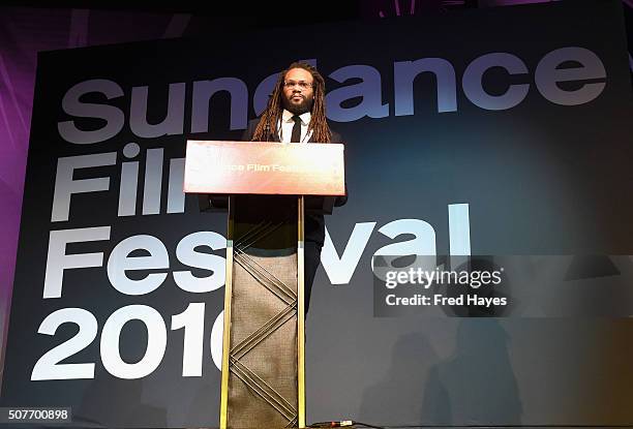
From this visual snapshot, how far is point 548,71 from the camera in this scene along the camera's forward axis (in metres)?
4.16

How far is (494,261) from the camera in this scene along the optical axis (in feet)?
12.9

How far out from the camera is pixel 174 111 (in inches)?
184

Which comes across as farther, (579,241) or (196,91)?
(196,91)

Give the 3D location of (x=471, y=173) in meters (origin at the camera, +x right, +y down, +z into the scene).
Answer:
(0.92, -0.25, 4.11)

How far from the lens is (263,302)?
7.93ft

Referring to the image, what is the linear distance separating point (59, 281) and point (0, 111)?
4.45 feet

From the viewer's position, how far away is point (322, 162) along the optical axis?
2270 mm

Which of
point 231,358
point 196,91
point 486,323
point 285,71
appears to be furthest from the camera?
point 196,91

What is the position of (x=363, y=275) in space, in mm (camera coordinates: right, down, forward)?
(277, 359, 4047)

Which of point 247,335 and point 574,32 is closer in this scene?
point 247,335

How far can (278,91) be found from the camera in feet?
9.35

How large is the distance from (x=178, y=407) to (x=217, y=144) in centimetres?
217

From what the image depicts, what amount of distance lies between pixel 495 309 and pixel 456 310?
214 mm

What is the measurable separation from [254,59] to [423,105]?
119 cm

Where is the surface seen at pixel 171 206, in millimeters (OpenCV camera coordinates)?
(-938, -53, 4441)

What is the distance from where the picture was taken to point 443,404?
12.0 feet

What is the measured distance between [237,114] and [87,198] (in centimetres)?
114

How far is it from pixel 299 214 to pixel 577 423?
203 cm

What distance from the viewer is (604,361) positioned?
3590 millimetres

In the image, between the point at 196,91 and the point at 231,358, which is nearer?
the point at 231,358

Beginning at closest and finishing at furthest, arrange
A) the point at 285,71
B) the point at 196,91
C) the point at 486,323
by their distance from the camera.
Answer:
the point at 285,71 < the point at 486,323 < the point at 196,91

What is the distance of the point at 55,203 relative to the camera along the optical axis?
458cm
